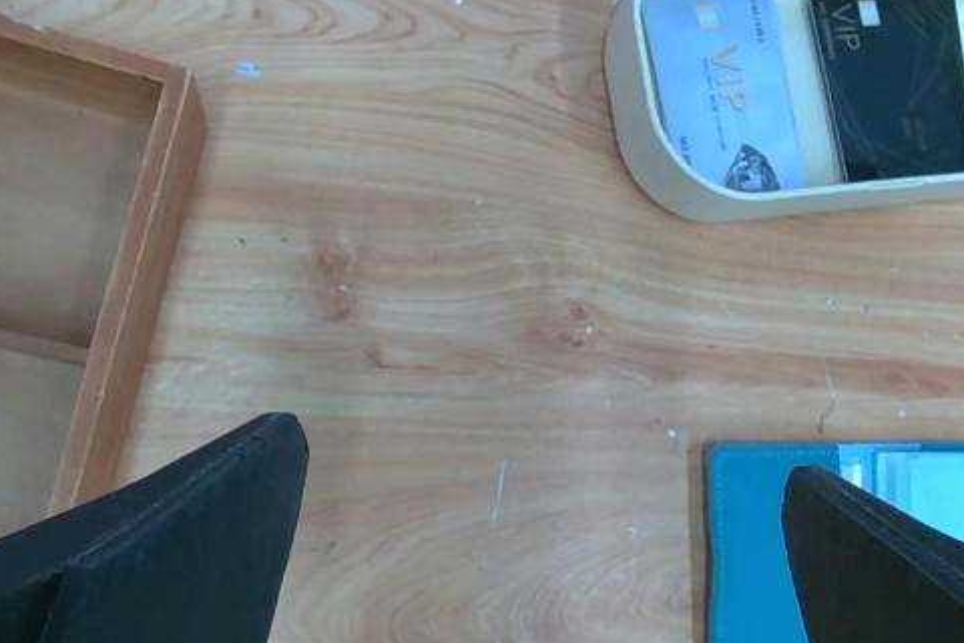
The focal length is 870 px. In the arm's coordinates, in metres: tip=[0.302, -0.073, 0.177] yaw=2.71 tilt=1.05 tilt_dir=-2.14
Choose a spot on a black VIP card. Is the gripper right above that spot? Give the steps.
Black VIP card: pixel (890, 45)
Going straight down, the gripper lands at: (421, 490)
Gap right in the picture ≈ 0.189 m
Gap up in the picture ≈ 0.193 m
Picture right, in the arm's axes = (cos(yaw), sin(yaw)) = (cos(2.71), sin(2.71)) = (-0.908, 0.418)
Picture up, in the arm's axes = (-sin(yaw), cos(yaw)) = (-0.418, -0.908)
Move = gap right * picture right + gap up * picture up = 0.189 * (-0.908, 0.418) + 0.193 * (-0.418, -0.908) = (-0.252, -0.096) m
New position = tip + move = (0.302, -0.073) + (-0.252, -0.096) = (0.050, -0.169) m
Distance to move = sqrt((-0.252)^2 + (-0.096)^2) = 0.270 m
Lined up (within 0.02 m)? 0.270 >= 0.02, so no
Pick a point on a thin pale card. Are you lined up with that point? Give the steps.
Thin pale card: pixel (711, 29)
Going straight down, the gripper lands at: (421, 490)
Gap right in the picture ≈ 0.105 m
Gap up in the picture ≈ 0.185 m
Picture right, in the arm's axes = (cos(yaw), sin(yaw)) = (cos(2.71), sin(2.71)) = (-0.908, 0.418)
Picture up, in the arm's axes = (-sin(yaw), cos(yaw)) = (-0.418, -0.908)
Move = gap right * picture right + gap up * picture up = 0.105 * (-0.908, 0.418) + 0.185 * (-0.418, -0.908) = (-0.173, -0.124) m
New position = tip + move = (0.302, -0.073) + (-0.173, -0.124) = (0.129, -0.197) m
Distance to move = sqrt((-0.173)^2 + (-0.124)^2) = 0.213 m
Lined up (within 0.02 m)? 0.213 >= 0.02, so no
